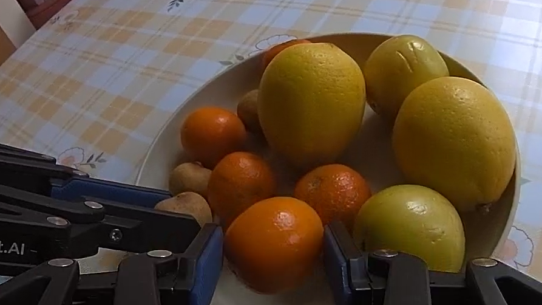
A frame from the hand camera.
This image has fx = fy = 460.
> If the yellow-green fruit located at (409, 228) is the target, which direction of camera turn would worsen the aim, right or left?
left
> Should the camera pan left to bring the yellow-green fruit located at (409, 228) to the centre of the shot?
no
